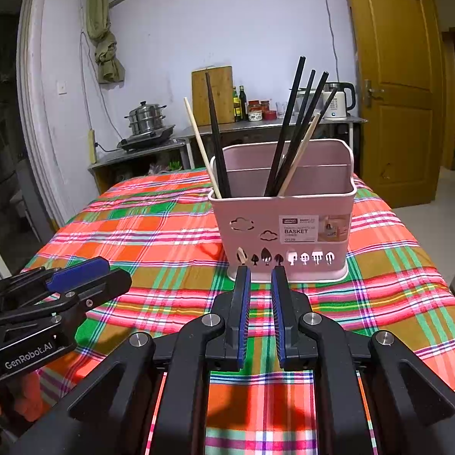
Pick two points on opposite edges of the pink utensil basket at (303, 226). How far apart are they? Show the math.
True size ~ 13.5 cm
Edges: (214, 211), (352, 210)
Apparent size = sqrt((352 - 214)**2 + (211 - 210)**2) = 138 px
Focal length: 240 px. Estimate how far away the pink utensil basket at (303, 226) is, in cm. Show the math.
Distance from the camera = focal length * true size / apparent size = 240 * 13.5 / 138 = 23.5 cm
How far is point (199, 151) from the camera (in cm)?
151.2
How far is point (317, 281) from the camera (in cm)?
25.8
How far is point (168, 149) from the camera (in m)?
1.314
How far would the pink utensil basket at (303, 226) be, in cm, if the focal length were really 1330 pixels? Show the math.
Distance from the camera = focal length * true size / apparent size = 1330 * 13.5 / 138 = 130.1 cm
